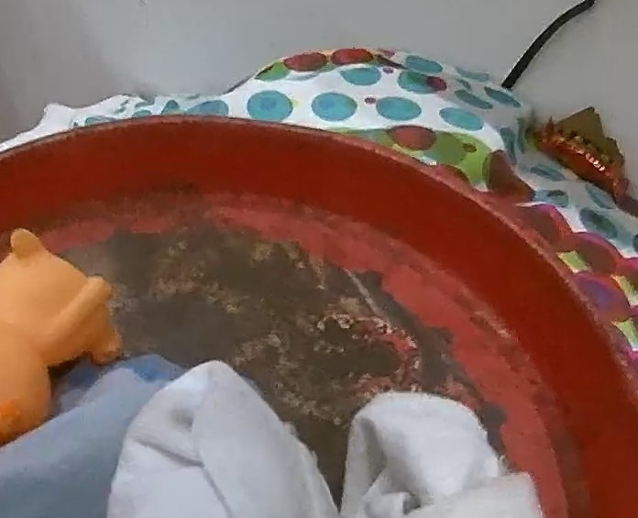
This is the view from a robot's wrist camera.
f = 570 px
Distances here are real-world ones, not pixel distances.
Prompt: Find the distance between the spot at (289, 78) and the spot at (568, 222). Answer in a sentence.
Response: The spot at (568, 222) lies at a distance from the spot at (289, 78) of about 7.3 in.

Prompt: Depth estimate for the spot at (568, 222), please. Answer in a sentence.
Response: Relative to the camera, the spot at (568, 222) sits at a depth of 11.3 in.

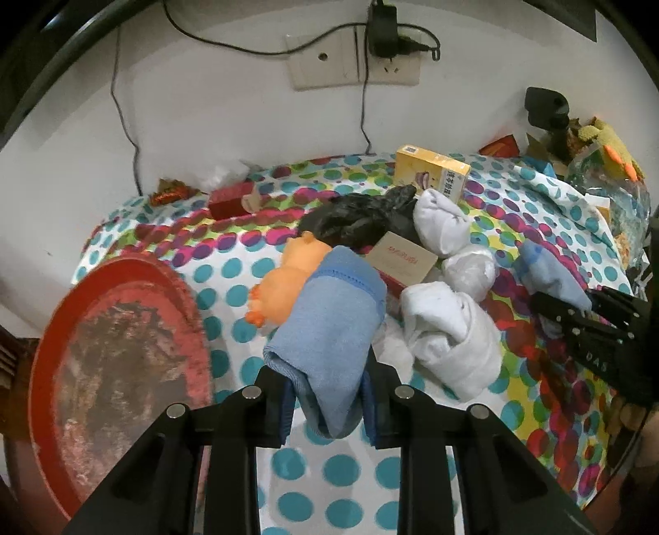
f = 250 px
Prompt: Find the distance between the spot at (457, 380) and the spot at (384, 112). Answer in a sentence.
Response: The spot at (384, 112) lies at a distance from the spot at (457, 380) of about 13.3 in.

Prompt: Depth estimate for the spot at (445, 146), please. Answer in a sentence.
Response: Relative to the camera, the spot at (445, 146) sits at a depth of 13.4 in.

